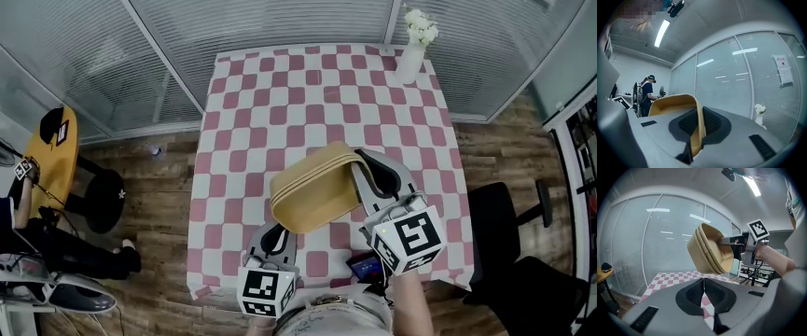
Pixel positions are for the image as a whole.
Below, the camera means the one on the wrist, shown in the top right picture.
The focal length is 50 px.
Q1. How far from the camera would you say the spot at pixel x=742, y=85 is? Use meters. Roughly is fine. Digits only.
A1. 0.60

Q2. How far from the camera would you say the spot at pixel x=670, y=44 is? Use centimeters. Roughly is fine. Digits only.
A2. 200

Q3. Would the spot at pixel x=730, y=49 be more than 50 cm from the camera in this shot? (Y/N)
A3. Y.

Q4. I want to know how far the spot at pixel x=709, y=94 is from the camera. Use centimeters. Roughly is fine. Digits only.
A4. 92

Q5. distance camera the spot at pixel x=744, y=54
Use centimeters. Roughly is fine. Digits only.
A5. 60

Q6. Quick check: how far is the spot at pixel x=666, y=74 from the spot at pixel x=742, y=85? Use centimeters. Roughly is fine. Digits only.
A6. 333

